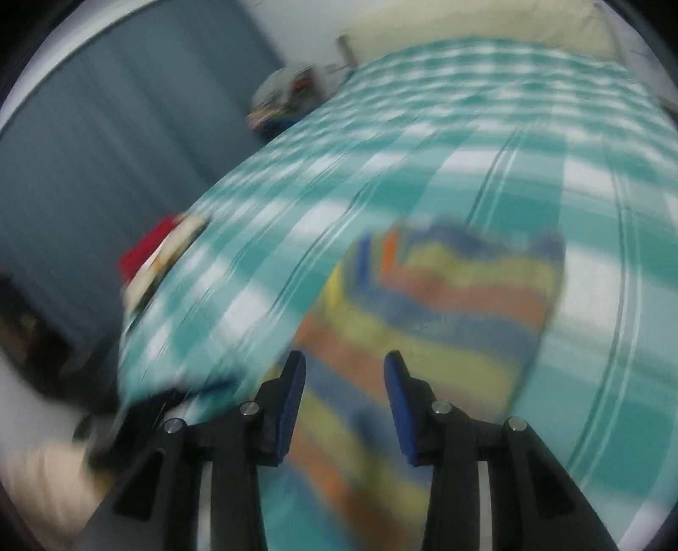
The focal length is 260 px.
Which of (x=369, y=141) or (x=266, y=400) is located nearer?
(x=266, y=400)

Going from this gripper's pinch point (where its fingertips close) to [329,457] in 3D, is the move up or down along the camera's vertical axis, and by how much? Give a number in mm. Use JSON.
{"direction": "down", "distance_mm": 81}

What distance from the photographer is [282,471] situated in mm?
172

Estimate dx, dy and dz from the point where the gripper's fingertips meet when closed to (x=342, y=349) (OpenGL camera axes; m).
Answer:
(-0.001, -0.010, -0.093)

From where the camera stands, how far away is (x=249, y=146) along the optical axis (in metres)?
1.606

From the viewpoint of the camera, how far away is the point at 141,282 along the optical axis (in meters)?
0.609

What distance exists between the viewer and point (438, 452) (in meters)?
0.063

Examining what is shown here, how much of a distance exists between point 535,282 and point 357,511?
21.3cm

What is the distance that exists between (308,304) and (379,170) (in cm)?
26.8

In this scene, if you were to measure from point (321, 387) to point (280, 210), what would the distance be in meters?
0.376

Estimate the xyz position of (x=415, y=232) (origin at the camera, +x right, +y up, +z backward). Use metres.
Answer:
(0.078, 0.068, -0.268)

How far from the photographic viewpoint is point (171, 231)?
0.700 m

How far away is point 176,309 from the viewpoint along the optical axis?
0.446 m

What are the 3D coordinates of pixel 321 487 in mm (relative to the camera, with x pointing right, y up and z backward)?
(-15, -136, -151)

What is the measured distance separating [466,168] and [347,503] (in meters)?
0.384

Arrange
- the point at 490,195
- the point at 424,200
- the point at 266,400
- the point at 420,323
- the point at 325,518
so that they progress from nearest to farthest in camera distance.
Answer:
the point at 266,400, the point at 325,518, the point at 420,323, the point at 490,195, the point at 424,200

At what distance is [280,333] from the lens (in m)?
0.276

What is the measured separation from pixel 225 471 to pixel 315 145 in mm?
820

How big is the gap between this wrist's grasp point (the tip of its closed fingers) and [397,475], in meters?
0.087

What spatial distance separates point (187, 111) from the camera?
1190 millimetres

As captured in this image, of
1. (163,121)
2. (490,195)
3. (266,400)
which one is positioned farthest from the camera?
(163,121)

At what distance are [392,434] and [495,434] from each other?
4.23 inches

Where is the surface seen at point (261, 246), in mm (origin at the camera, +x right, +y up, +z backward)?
(-134, 81, -417)

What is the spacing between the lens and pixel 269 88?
1.483m

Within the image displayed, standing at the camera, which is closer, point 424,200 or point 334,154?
point 424,200

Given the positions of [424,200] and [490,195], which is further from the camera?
[424,200]

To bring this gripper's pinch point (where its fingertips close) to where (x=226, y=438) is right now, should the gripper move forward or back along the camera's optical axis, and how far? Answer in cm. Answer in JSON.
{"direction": "back", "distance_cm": 6.5}
